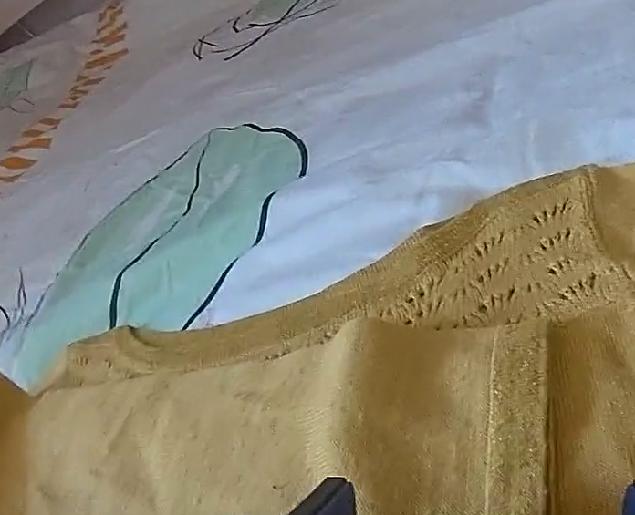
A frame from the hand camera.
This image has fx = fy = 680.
Is the camera closer to the point at (112, 347) than to the point at (514, 237)?
Answer:
no
Is the camera closer to the point at (245, 158) than to the point at (474, 141)?
Answer:
no
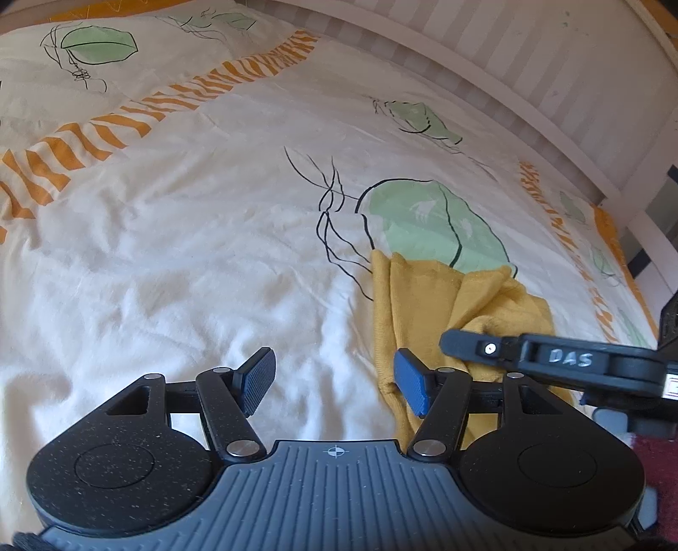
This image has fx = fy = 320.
Is the camera closer to the point at (539, 270) than to the point at (507, 442)?
Answer:
no
Is the camera closer to the point at (446, 303) than to the point at (215, 65)?
Answer:
yes
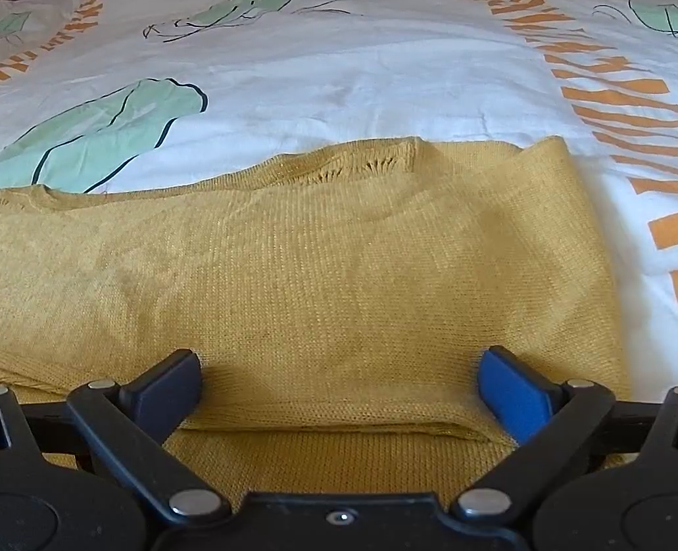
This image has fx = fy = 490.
Is the camera closer to the point at (145, 146) than to the point at (579, 354)?
Answer:
no
Is the camera closer to the point at (136, 458) than to the point at (389, 222)?
Answer:
yes
